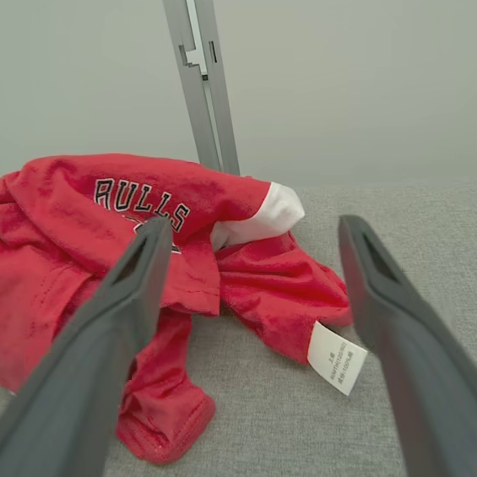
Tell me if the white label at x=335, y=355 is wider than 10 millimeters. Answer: Yes
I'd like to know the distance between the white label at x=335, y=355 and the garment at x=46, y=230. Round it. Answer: Around 0.17 meters, point to point.
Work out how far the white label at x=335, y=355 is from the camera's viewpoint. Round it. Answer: Close to 0.22 meters.
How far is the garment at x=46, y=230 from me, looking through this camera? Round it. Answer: Maybe 0.23 meters.
